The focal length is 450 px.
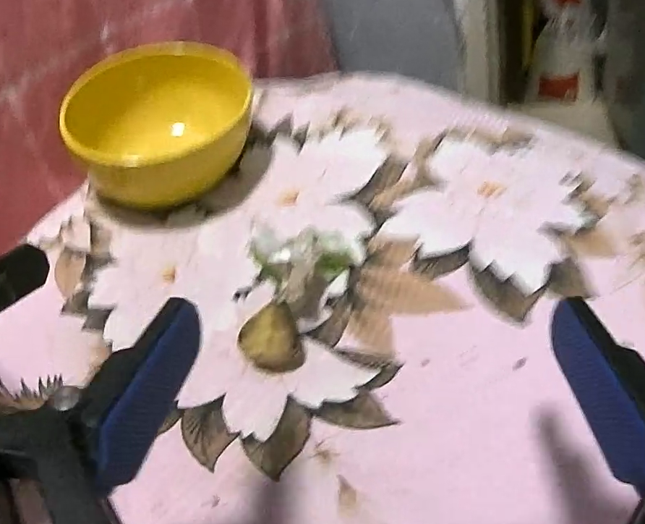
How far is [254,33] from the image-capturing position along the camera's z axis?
0.465m

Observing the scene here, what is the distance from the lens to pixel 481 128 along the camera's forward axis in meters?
0.274

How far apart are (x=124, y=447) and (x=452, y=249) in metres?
0.187

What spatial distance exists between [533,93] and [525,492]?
1557mm

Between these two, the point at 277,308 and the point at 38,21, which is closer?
the point at 277,308

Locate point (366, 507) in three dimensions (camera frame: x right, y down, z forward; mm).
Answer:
(14, 94, 149)

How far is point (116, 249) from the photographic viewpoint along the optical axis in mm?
264

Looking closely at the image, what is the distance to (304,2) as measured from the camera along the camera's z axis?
51.9cm

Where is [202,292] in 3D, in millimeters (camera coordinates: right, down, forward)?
(-66, 18, 242)

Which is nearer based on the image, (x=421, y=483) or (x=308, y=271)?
(x=421, y=483)

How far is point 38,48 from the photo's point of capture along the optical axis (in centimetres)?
26.2

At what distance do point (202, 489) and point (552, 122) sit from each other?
143.9 centimetres

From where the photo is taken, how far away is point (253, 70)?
485 mm

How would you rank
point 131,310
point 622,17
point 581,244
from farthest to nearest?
1. point 622,17
2. point 131,310
3. point 581,244

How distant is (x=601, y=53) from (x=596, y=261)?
4.758 feet

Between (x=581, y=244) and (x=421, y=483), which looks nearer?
(x=421, y=483)

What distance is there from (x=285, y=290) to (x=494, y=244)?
10.8 cm

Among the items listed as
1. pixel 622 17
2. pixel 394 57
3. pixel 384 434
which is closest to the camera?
pixel 384 434

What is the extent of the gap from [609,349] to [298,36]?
0.558 m

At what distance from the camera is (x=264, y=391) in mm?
194

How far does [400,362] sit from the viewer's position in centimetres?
19.8

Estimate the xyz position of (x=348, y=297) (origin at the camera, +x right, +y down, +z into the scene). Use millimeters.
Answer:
(13, 18, 227)

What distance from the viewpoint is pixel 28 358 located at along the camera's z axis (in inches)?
8.11
